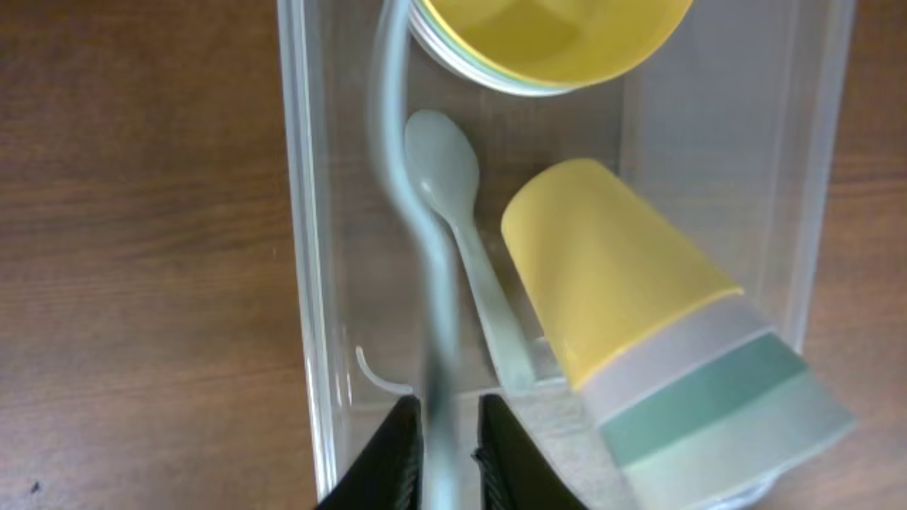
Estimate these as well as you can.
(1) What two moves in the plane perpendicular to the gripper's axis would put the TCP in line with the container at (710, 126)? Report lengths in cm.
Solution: Right: 15.2 centimetres, up: 2.2 centimetres.
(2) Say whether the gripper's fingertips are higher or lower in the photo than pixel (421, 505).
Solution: Higher.
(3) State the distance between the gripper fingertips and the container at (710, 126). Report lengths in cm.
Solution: 25.8 centimetres.
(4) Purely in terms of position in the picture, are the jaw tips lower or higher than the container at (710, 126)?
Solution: Lower.
